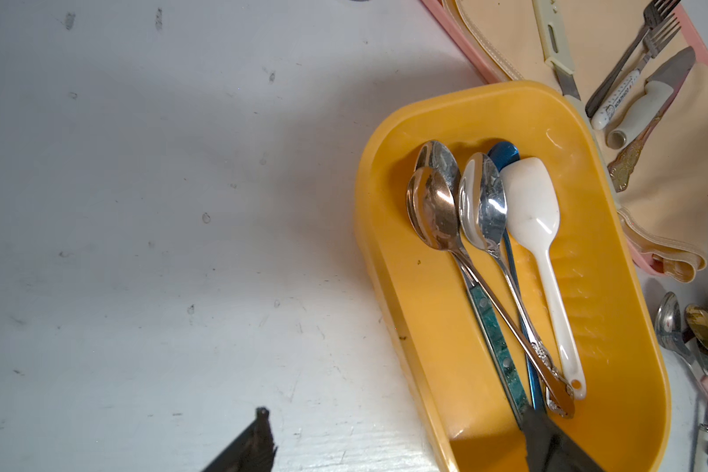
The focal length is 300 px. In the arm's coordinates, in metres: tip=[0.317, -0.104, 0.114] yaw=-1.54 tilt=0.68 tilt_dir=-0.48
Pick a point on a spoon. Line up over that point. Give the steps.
Spoon: at (431, 206)
Going straight down, the gripper lands at: (337, 360)
Gap right in the image ≈ 0.053 m
Gap up in the image ≈ 0.090 m
Image right, in the arm's axes = (cos(yaw), sin(yaw)) = (cos(-1.54), sin(-1.54)) = (0.031, -1.000)
Image up, in the arm's axes = (-sin(yaw), cos(yaw)) = (1.000, 0.031)
Move = gap right × image right + gap up × image up = 0.053 × (0.031, -1.000) + 0.090 × (1.000, 0.031) = (0.092, -0.050) m
New position = tip + move = (0.317, -0.104) + (0.092, -0.050) = (0.409, -0.154) m
Distance to move = √(0.092² + (-0.050)²) = 0.105 m
Already lined up (within 0.02 m)? 0.105 ≥ 0.02, so no
